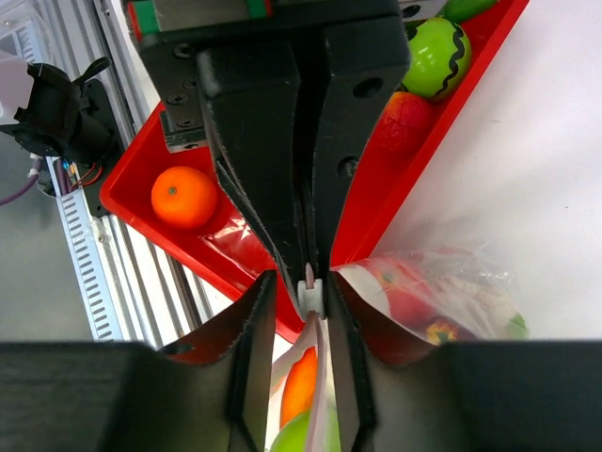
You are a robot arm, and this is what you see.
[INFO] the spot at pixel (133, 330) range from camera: 0.462 metres
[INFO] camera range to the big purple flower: not in frame
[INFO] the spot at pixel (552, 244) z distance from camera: 0.396 metres
